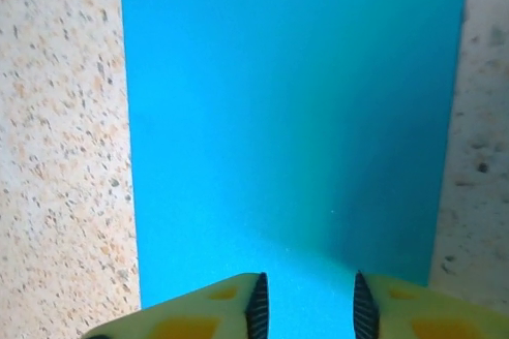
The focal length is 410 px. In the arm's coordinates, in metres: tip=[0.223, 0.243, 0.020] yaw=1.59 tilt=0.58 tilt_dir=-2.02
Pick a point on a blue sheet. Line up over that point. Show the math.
Blue sheet: at (291, 18)
Where the gripper would land: (339, 266)
Offset right in the image: about -0.013 m
Offset up in the image: about 0.062 m
Image right, in the arm's axes = (cos(yaw), sin(yaw)) = (cos(1.59), sin(1.59)) = (-0.019, 1.000)
Image up, in the arm's axes = (-sin(yaw), cos(yaw)) = (-1.000, -0.019)
Move = offset right * image right + offset up * image up = -0.013 * (-0.019, 1.000) + 0.062 * (-1.000, -0.019) = (-0.062, -0.014) m
Goal = tip + move = (0.223, 0.243) + (-0.062, -0.014) = (0.161, 0.229) m
Length of the move = sqrt((-0.062)^2 + (-0.014)^2) = 0.064 m
Lined up already (within 0.02 m)? 0.064 >= 0.02, so no
